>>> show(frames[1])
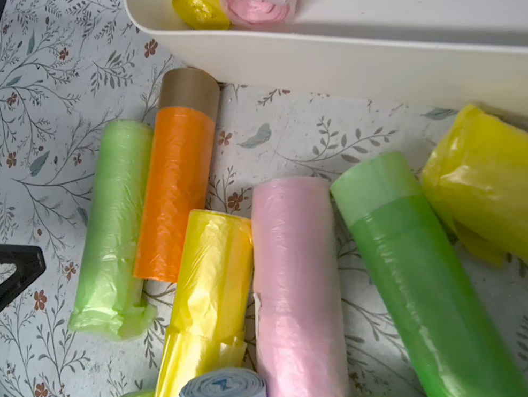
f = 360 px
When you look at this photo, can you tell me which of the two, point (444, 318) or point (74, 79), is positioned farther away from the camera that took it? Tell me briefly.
Point (74, 79) is the farther one.

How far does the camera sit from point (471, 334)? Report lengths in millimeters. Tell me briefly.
Maybe 166 mm.

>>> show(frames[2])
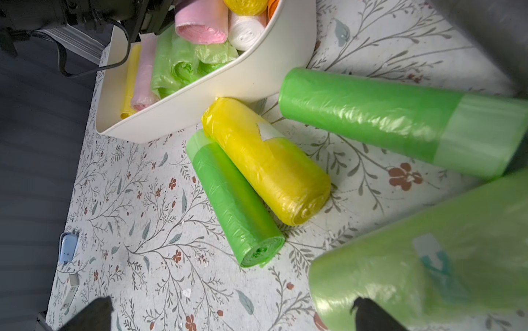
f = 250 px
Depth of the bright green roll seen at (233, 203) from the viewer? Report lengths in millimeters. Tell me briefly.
I'd estimate 218 mm.

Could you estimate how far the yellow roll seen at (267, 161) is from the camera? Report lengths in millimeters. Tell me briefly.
Close to 200 mm.

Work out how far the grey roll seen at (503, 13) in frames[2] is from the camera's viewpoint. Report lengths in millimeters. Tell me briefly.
It's roughly 150 mm from the lens.

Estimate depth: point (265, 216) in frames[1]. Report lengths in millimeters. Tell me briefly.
It's about 209 mm away.

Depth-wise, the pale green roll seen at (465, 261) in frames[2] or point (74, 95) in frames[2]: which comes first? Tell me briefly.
The pale green roll seen at (465, 261) in frames[2], by the look of it.

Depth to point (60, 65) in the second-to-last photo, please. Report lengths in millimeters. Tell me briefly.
Depth: 394 mm.

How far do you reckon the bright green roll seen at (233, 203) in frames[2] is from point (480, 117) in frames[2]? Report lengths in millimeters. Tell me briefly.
That's roughly 167 mm.

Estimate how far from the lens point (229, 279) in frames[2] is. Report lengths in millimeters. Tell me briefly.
Approximately 251 mm.

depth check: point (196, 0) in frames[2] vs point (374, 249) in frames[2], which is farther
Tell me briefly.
I think point (196, 0) in frames[2].

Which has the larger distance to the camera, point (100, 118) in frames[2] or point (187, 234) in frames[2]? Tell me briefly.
It's point (100, 118) in frames[2].

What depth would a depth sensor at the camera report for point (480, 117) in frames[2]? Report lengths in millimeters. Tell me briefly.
141 mm or so.

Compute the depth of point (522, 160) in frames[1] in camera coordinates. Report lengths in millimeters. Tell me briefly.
I'd estimate 170 mm.

